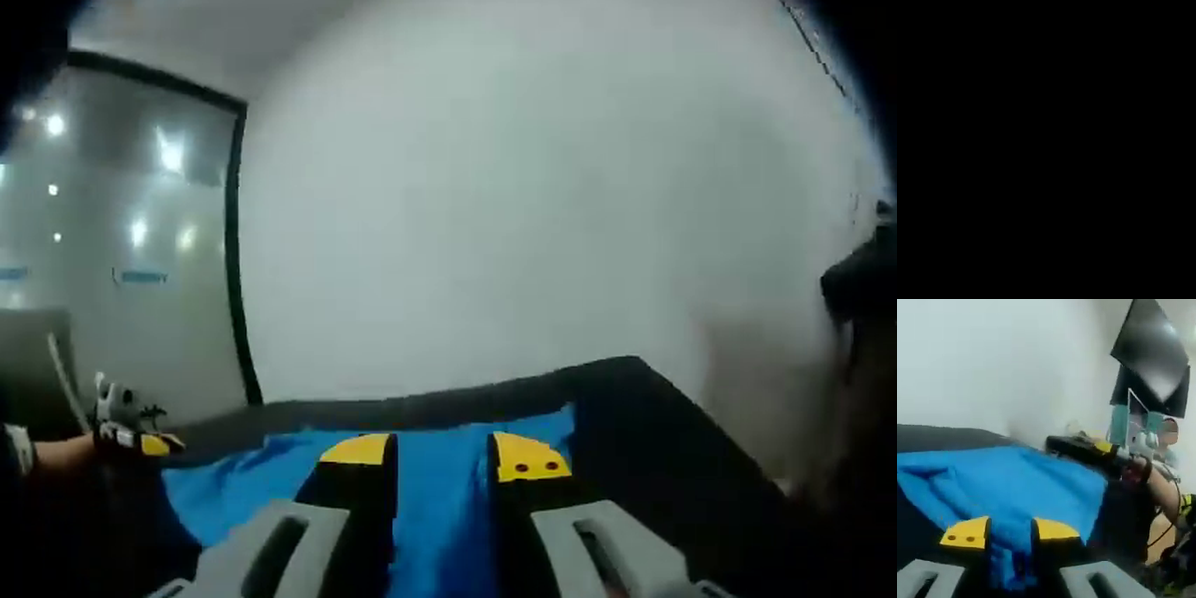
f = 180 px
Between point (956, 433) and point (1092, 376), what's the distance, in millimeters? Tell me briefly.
roughly 1621mm
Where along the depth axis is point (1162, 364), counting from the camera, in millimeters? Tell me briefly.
649mm from the camera.
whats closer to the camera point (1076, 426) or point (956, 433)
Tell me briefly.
Point (956, 433) is nearer the lens.
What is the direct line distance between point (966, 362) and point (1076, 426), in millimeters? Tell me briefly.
Somewhere around 1385mm.
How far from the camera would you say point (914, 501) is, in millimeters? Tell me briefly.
Estimated at 157mm.
